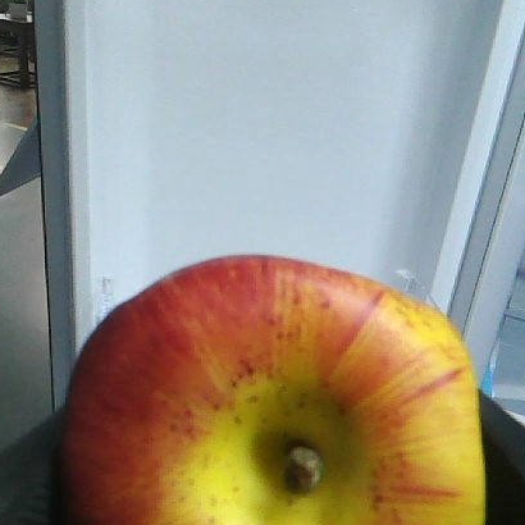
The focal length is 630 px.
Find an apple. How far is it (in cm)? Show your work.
Location: (277, 433)
Endpoints: (62, 427), (480, 427)
Size in the image = 480 - 62 = 418 px
Actual size ~ 6.0 cm
Depth = focal length * actual size / size in the image = 630 * 6.0 / 418 = 9.0 cm
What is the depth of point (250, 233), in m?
0.532
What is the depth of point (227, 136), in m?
0.486
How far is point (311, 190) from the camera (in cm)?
51.9
